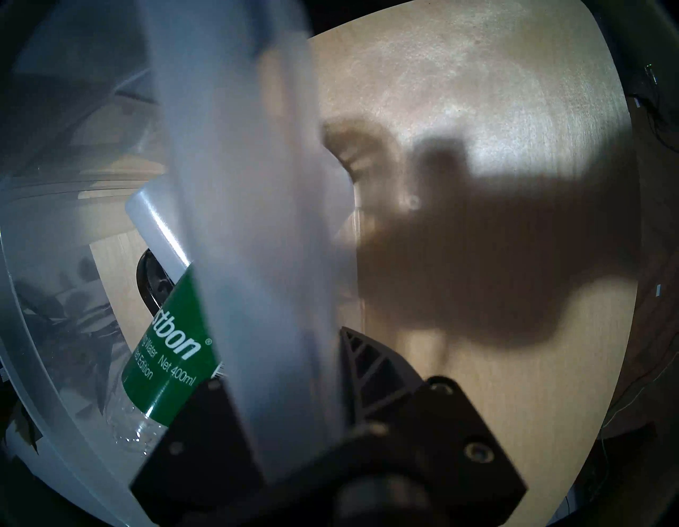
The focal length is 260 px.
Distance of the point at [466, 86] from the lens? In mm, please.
Looks like 130mm.

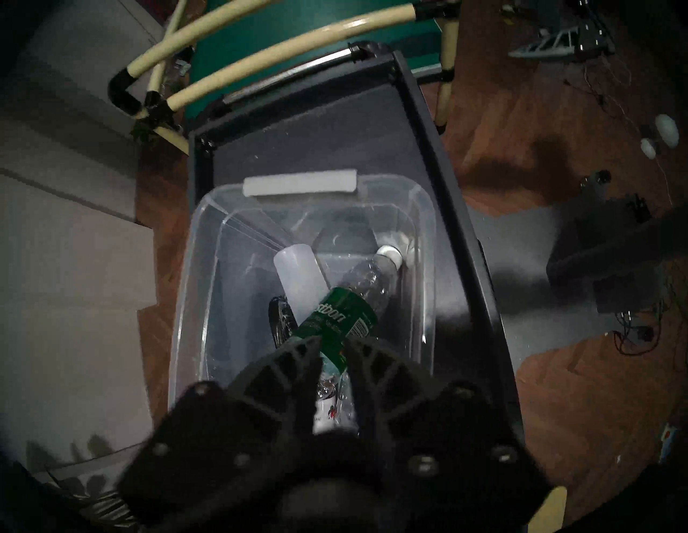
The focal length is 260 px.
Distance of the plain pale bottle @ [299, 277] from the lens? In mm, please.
Looks like 321mm.

